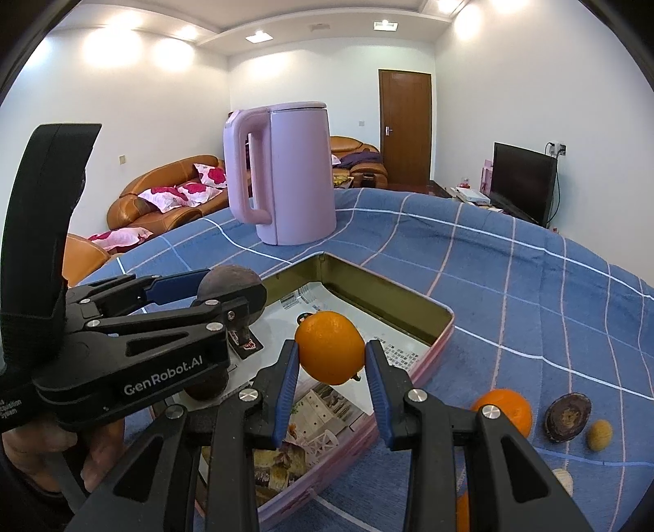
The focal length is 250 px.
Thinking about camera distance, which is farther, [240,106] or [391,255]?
[240,106]

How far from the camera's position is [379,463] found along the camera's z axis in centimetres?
12.2

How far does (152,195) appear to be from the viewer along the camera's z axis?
1.739m

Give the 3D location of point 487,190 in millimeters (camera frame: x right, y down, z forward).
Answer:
(1399, -806, 1801)

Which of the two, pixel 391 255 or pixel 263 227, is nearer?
pixel 391 255

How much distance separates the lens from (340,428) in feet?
0.475

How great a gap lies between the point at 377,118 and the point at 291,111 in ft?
13.208

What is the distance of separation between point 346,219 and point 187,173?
2874mm

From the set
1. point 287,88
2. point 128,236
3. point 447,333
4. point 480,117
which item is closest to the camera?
point 447,333

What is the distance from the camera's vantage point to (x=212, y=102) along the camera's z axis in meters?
2.942

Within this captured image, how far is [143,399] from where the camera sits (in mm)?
60

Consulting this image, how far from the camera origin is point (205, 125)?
9.634ft

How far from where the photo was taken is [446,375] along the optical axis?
0.173 metres

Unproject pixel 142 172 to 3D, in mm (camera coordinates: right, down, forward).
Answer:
(-2113, -1230, 2062)

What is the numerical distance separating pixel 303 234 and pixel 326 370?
0.286m

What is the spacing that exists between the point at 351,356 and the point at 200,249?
335 mm

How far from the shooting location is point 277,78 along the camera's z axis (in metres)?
3.116

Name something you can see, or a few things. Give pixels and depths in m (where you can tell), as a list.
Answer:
- worktop [510, 295]: 0.245 m
- printed sheet [322, 413]: 0.155 m
- halved dark fruit [567, 417]
- small yellowish fruit [600, 436]
